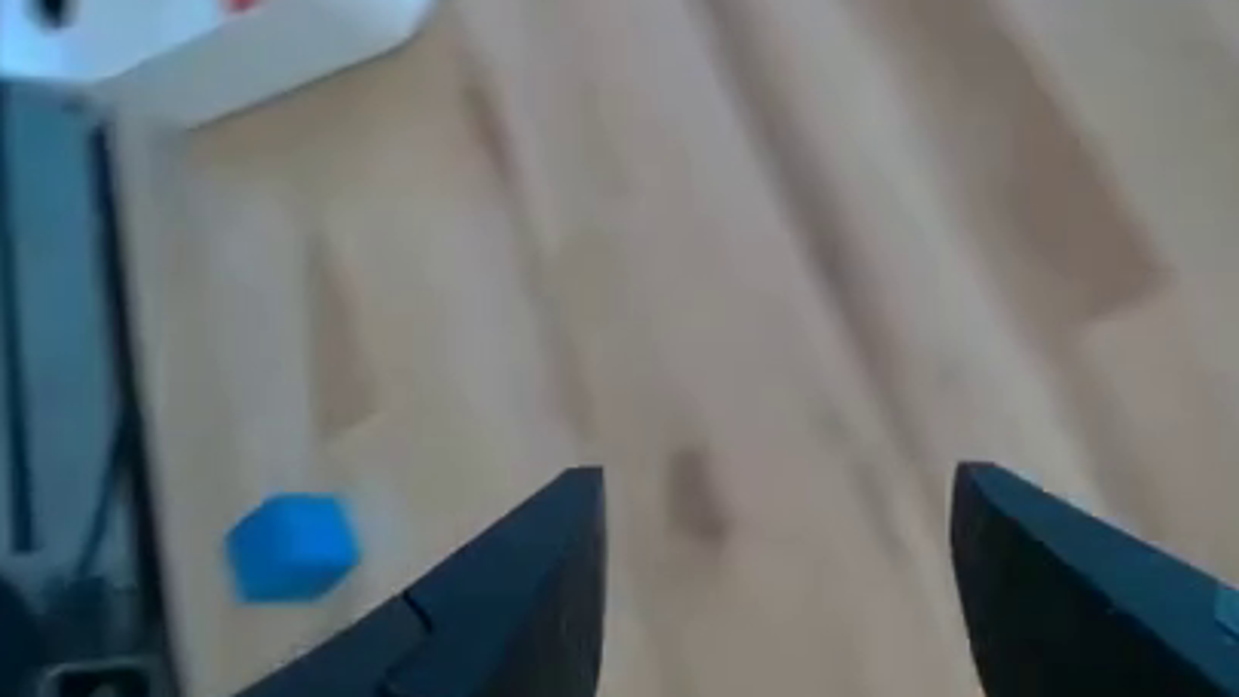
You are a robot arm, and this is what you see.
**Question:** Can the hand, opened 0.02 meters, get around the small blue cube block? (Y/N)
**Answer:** N

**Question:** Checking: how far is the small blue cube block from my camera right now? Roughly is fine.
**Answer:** 0.36 meters

